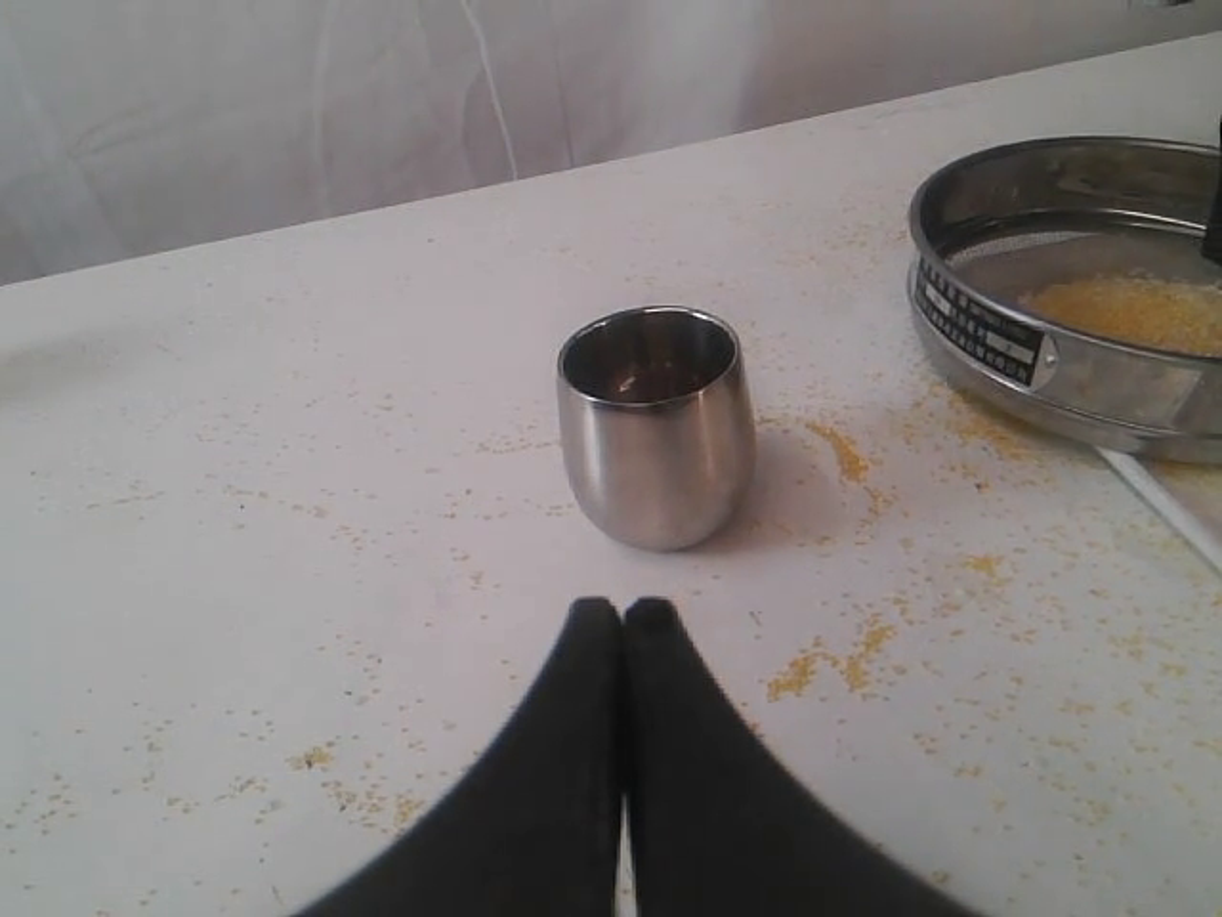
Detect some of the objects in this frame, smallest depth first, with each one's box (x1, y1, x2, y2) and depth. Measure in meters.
stainless steel cup: [558, 306, 756, 550]; 0.307 m
white plastic stick: [1098, 449, 1222, 575]; 0.358 m
metal sieve: [909, 138, 1222, 462]; 0.486 m

